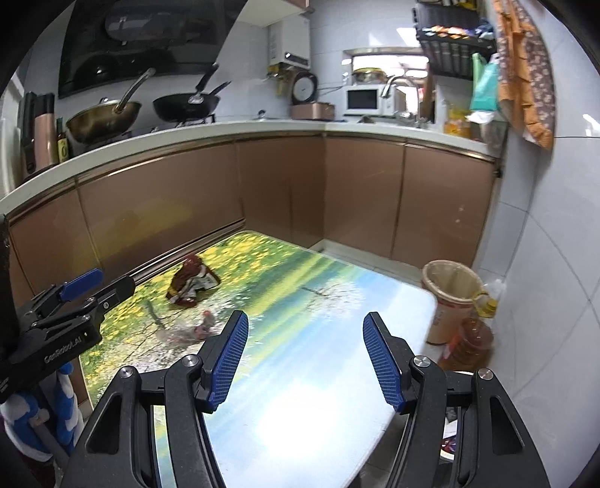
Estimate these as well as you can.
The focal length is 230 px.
<question>Length of the straight line joining pixel (327, 169) and pixel (317, 94)?
[a] 0.52 metres
[b] 2.42 metres
[c] 0.87 metres
[d] 1.45 metres</question>
<answer>c</answer>
<question>Length of the straight line joining pixel (420, 269) and pixel (370, 84)?
[a] 4.28 metres
[b] 1.35 metres
[c] 2.41 metres
[d] 0.76 metres</question>
<answer>b</answer>
<question>Length of the straight line joining pixel (307, 217) and pixel (300, 65)?
[a] 1.21 metres
[b] 0.73 metres</question>
<answer>a</answer>
<question>Of pixel (317, 94) and pixel (370, 84), which sits deeper in the scene?
[a] pixel (370, 84)
[b] pixel (317, 94)</question>
<answer>b</answer>
<question>How far is pixel (300, 65) from me, looking through this camera?
[a] 1.30 metres
[b] 2.05 metres
[c] 0.52 metres
[d] 0.82 metres</question>
<answer>a</answer>
